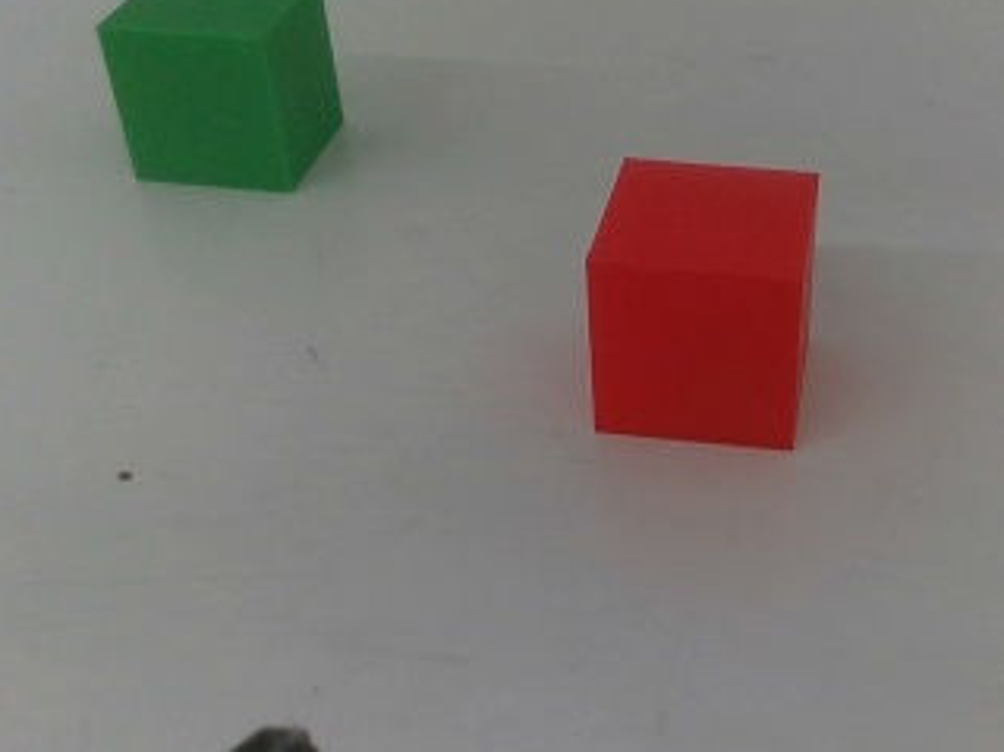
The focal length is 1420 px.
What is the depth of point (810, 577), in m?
0.325
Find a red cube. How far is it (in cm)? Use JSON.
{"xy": [703, 303], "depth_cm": 32.9}
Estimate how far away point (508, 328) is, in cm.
40.0
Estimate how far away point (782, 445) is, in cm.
35.6
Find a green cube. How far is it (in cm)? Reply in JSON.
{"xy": [221, 73], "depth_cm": 42.5}
